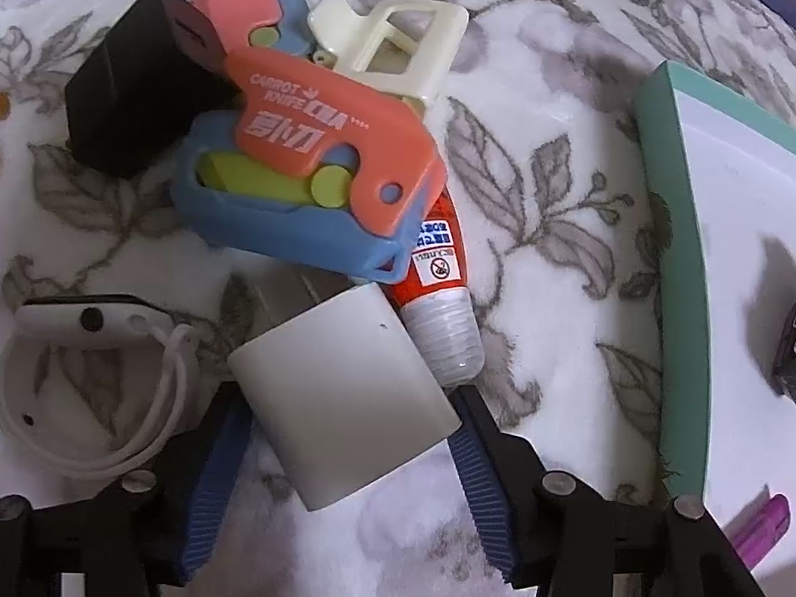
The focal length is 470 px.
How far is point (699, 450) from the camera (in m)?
0.098
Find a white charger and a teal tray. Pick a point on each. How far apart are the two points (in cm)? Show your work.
White charger: pixel (343, 403), depth: about 9.9 cm
Teal tray: pixel (684, 242), depth: about 12.4 cm
Offset in the image plane: about 12.0 cm
Depth offset = 12.4 - 9.9 = 2.5 cm
Straight-line distance = sqrt(offset in the image plane^2 + depth offset^2) = sqrt(12.0^2 + 2.5^2) = 12.3 cm
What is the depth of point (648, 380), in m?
0.132
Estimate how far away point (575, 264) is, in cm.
14.3
